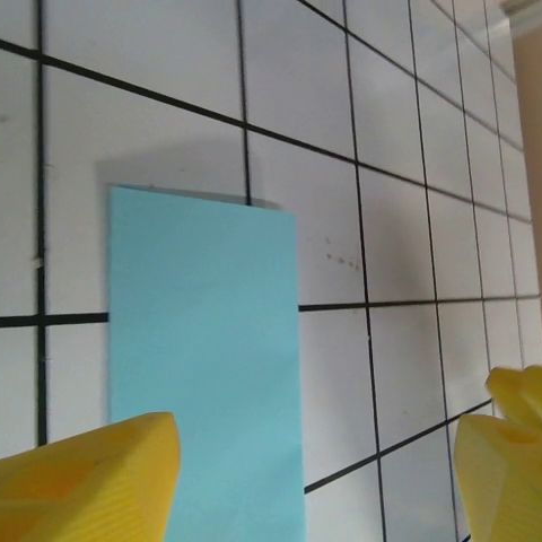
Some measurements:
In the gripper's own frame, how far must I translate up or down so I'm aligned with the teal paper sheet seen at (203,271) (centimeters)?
Down 2.1 centimeters
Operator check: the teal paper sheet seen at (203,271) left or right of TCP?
Left
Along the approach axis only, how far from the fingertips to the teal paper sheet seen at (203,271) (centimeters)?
12.2 centimeters
